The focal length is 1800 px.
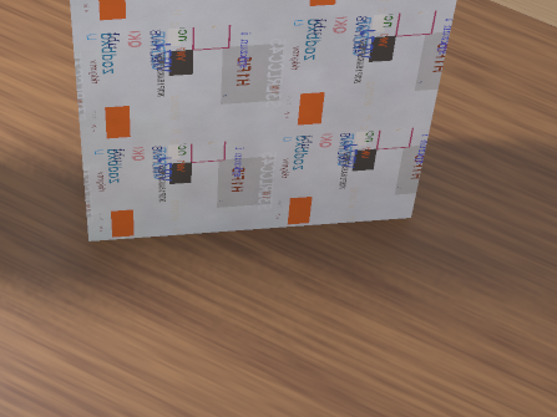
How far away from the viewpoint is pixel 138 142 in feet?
3.240

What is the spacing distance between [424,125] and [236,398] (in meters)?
0.187

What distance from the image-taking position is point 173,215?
105.7 centimetres

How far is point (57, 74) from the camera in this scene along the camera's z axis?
1.135 meters

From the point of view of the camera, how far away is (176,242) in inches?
42.29

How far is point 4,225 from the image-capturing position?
107.4 cm

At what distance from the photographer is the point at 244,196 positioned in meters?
1.047

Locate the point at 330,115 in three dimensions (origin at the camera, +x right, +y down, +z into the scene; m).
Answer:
(0.029, -0.051, 0.987)

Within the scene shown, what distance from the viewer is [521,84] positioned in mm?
1148

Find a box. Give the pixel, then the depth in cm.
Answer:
[258,37], 91.9 cm

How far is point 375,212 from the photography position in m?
1.080

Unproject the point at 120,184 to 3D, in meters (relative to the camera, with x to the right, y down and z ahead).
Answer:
(-0.090, -0.013, 1.022)
